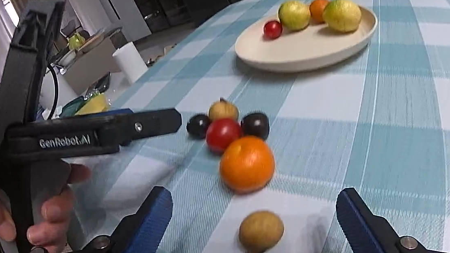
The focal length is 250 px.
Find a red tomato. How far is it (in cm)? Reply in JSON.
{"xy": [222, 131], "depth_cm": 20.6}
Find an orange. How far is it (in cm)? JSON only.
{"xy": [247, 164], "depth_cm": 16.6}
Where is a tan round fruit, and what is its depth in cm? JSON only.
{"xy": [263, 229], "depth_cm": 13.4}
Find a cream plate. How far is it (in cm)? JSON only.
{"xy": [315, 47], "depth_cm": 30.8}
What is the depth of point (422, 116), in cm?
17.4
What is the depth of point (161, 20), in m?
2.615
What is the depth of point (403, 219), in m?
0.125
